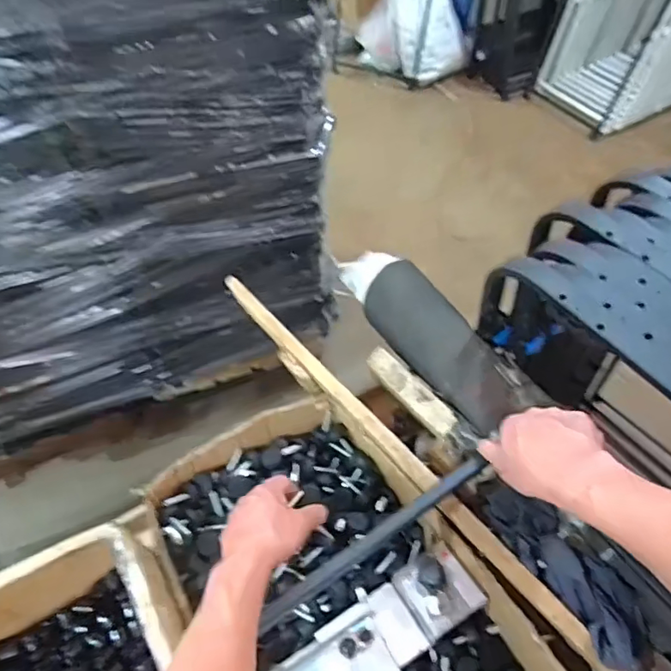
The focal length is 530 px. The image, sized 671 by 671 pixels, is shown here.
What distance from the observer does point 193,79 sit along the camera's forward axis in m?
0.944

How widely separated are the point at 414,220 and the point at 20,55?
1.995m

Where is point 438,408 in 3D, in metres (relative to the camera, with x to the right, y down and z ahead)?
(0.149, 0.106, 0.765)

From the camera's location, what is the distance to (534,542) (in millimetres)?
606

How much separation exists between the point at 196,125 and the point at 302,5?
0.284m

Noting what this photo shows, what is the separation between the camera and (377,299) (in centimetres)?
85.5

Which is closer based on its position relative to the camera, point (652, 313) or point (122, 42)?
point (652, 313)

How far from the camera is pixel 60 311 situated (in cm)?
120.3

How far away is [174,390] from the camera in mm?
1583

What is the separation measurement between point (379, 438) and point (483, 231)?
1921 mm

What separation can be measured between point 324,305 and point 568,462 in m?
1.156

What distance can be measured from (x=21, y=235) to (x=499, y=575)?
99.2 centimetres

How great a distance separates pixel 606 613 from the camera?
21.91 inches

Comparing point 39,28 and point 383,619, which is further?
point 39,28

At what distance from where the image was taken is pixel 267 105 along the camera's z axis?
103.1 cm

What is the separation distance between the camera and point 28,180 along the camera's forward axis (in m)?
0.937

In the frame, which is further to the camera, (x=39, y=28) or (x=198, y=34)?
(x=198, y=34)

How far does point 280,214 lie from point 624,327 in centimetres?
86.7

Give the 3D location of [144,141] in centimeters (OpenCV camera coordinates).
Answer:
(-34.9, -35.5, 96.8)

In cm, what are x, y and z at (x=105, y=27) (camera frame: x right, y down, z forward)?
(-36.0, -48.3, 83.1)

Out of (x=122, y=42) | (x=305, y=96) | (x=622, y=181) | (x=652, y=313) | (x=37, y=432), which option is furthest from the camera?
(x=37, y=432)

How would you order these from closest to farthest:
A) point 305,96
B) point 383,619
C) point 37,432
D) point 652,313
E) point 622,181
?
1. point 652,313
2. point 383,619
3. point 622,181
4. point 305,96
5. point 37,432

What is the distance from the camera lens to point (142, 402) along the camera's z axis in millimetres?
1633
